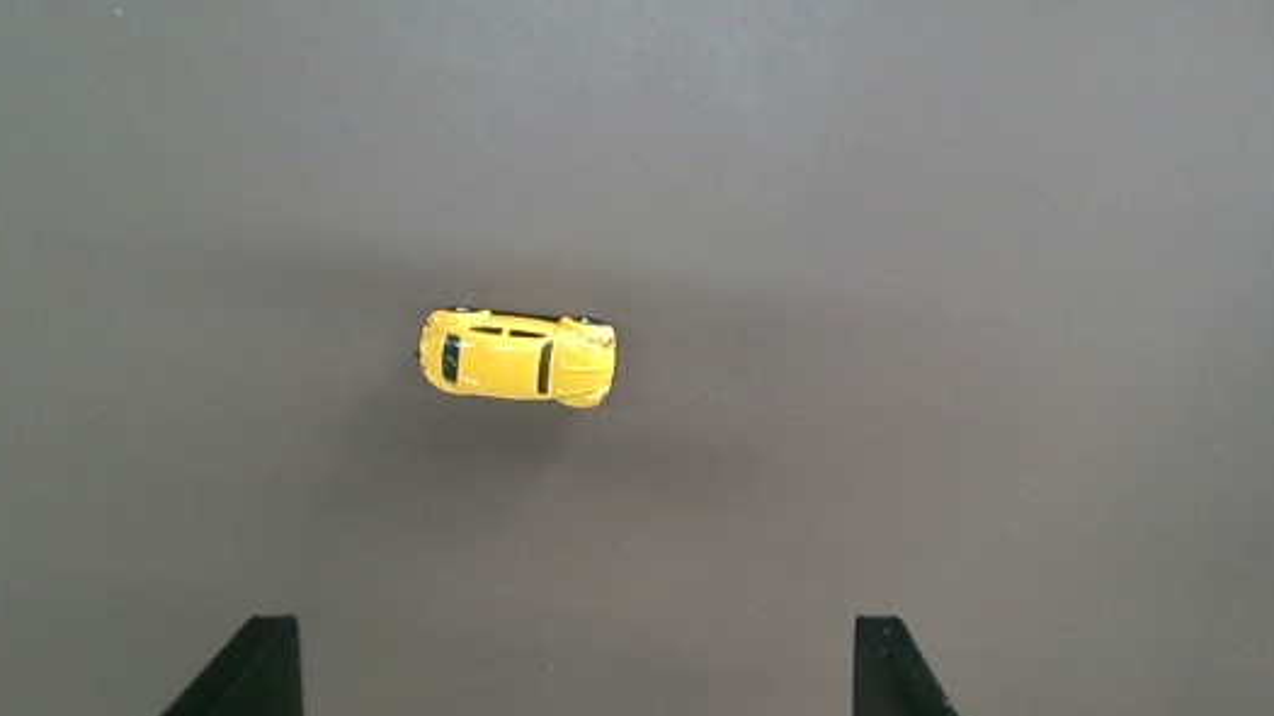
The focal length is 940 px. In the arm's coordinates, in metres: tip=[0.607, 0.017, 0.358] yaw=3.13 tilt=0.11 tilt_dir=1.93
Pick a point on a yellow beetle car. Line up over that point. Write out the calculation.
Yellow beetle car: pixel (476, 353)
Spot straight below the gripper: (593, 268)
Gap right in the image ≈ -0.062 m
Gap up in the image ≈ -0.036 m
Image right, in the arm's axes = (cos(yaw), sin(yaw)) = (cos(3.13), sin(3.13)) = (-1.000, 0.012)
Image up, in the arm's axes = (-sin(yaw), cos(yaw)) = (-0.012, -1.000)
Move = gap right × image right + gap up × image up = -0.062 × (-1.000, 0.012) + (-0.036) × (-0.012, -1.000) = (0.062, 0.035) m
New position = tip + move = (0.607, 0.017) + (0.062, 0.035) = (0.669, 0.052) m
Distance to move = √(0.062² + 0.035²) = 0.071 m
Lined up before moving (within 0.02 m)? 0.071 ≥ 0.02, so no
